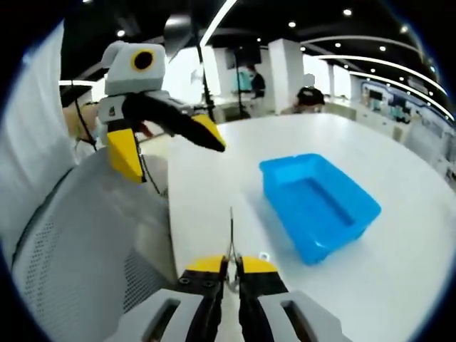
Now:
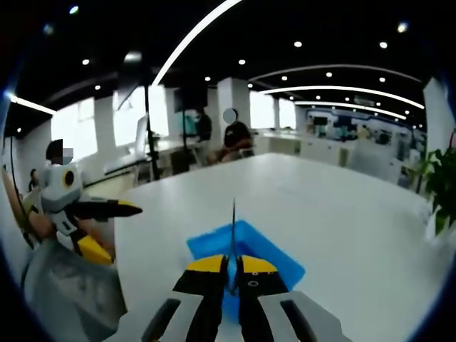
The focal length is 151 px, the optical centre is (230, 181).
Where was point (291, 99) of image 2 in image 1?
[346, 68]
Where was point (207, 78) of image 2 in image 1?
[258, 39]
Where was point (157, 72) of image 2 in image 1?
[203, 33]
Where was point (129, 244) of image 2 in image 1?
[185, 175]
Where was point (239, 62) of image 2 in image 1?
[289, 24]
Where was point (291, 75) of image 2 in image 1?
[345, 42]
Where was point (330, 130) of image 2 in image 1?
[385, 107]
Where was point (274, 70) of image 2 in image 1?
[327, 36]
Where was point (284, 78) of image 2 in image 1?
[338, 44]
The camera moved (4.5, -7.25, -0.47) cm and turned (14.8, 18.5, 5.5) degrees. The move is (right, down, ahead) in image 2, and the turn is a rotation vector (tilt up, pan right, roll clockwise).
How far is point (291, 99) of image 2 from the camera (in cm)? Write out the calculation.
Match in image 1: (346, 68)
Lens distortion: too large to triangulate
Depth by eye ≈ 521.8 cm
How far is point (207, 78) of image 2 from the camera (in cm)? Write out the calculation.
Match in image 1: (258, 39)
Lens distortion: too large to triangulate
Depth by eye ≈ 353.8 cm
